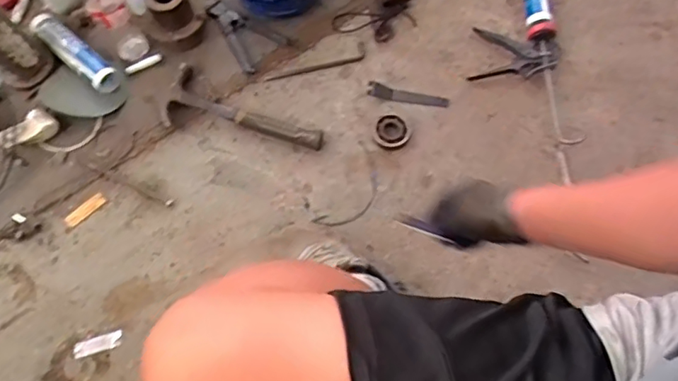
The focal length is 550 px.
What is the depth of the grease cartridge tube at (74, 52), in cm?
112.0
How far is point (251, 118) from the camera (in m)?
1.050
